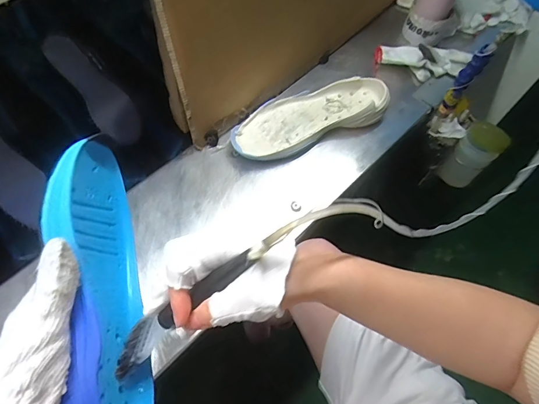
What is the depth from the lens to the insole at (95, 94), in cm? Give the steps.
Opposite edges: (50, 35), (136, 140)
Real size parallel to the image plane ≈ 23.9 cm
Size in pixels = √((136 - 50)² + (140 - 35)²) = 136 px
Focal length ≈ 380 px
Depth = focal length · real size / size in pixels = 380 · 23.9 / 136 = 66.8 cm
